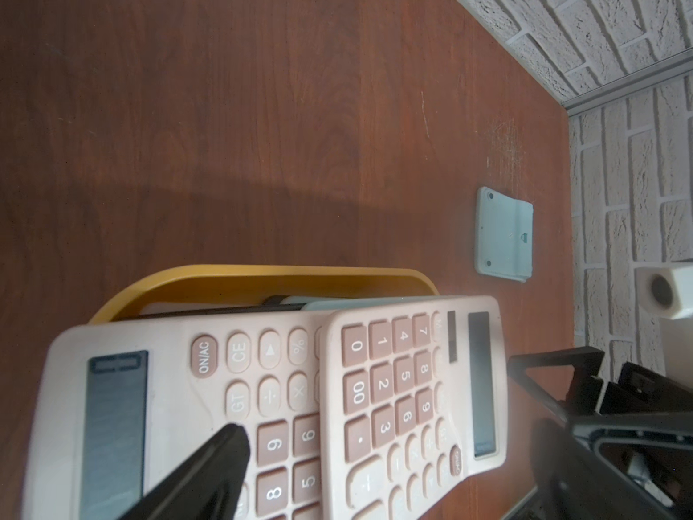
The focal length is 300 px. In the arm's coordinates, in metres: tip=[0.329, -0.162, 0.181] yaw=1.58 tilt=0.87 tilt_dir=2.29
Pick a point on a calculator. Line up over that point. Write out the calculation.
Calculator: pixel (414, 385)
Where the gripper would land: (300, 379)
Gap right in the image ≈ 0.064 m
Gap up in the image ≈ -0.014 m
Image right, in the arm's axes = (cos(yaw), sin(yaw)) = (cos(1.58), sin(1.58)) = (-0.009, 1.000)
Image up, in the arm's axes = (-sin(yaw), cos(yaw)) = (-1.000, -0.009)
Move = gap right * image right + gap up * image up = 0.064 * (-0.009, 1.000) + (-0.014) * (-1.000, -0.009) = (0.013, 0.064) m
Goal = tip + move = (0.329, -0.162) + (0.013, 0.064) = (0.342, -0.098) m
Distance to move = sqrt(0.013^2 + 0.064^2) = 0.065 m
Lined up already (within 0.02 m)? 0.065 >= 0.02, so no
